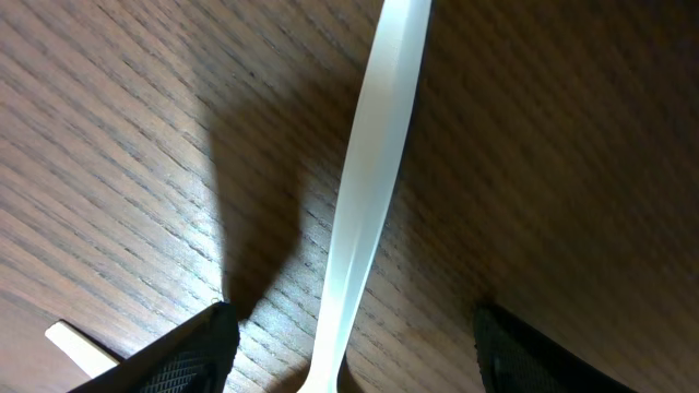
**Question:** Relative to the gripper's current aim, how far over and up or down is the white spoon handle at pixel [371, 186]? A rough figure will do.
**Answer:** Approximately 1 cm to the right and 4 cm up.

